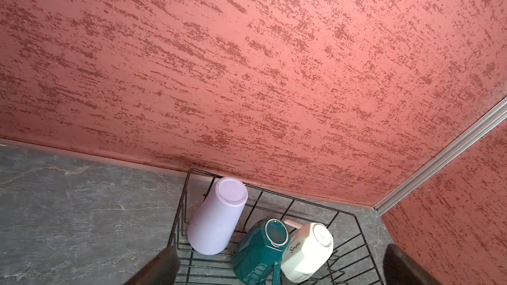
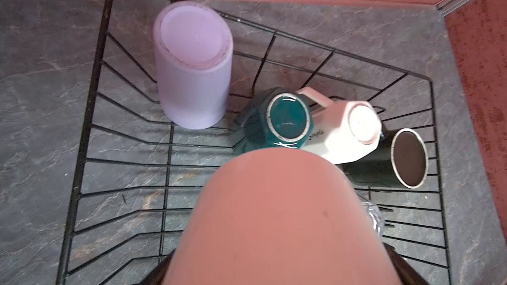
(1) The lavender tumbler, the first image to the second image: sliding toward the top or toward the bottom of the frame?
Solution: toward the top
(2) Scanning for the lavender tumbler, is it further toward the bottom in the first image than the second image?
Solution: yes
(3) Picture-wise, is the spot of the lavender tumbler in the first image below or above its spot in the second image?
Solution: below
